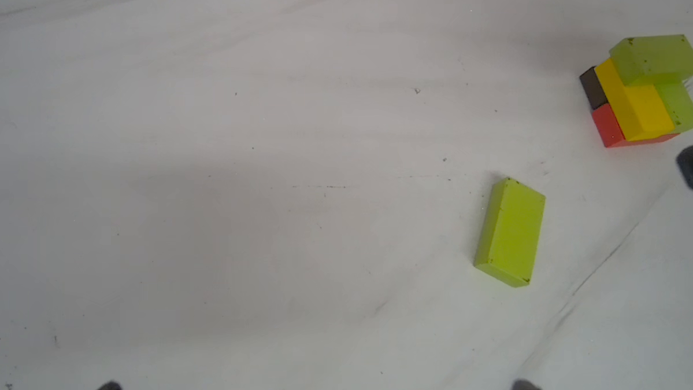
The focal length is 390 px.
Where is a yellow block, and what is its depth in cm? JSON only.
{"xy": [641, 113], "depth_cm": 28.3}
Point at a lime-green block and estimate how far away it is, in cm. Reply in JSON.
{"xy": [514, 214], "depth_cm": 25.2}
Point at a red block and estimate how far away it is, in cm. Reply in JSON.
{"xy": [607, 125], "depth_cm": 30.2}
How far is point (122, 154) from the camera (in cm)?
22.9
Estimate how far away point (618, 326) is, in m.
0.257
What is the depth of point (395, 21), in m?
0.305
